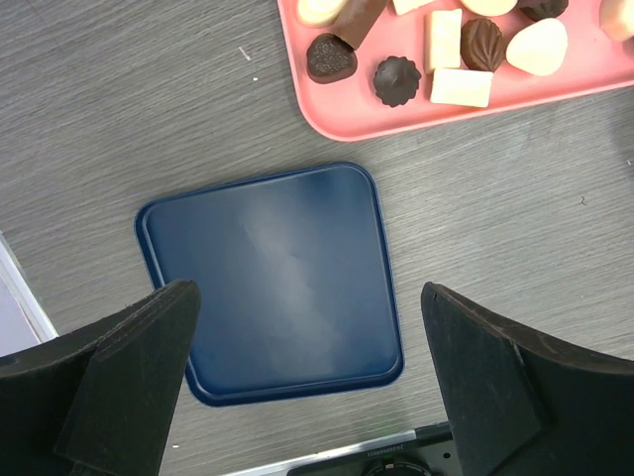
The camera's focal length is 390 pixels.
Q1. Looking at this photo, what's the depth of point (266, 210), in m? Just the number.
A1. 0.294

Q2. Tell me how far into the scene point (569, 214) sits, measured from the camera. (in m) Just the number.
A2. 0.279

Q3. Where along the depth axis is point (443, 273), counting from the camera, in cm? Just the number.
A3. 29.8

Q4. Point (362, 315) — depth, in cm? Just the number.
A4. 31.3

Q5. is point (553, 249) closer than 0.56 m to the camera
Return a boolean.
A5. True

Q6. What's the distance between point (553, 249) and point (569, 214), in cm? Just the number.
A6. 2.7

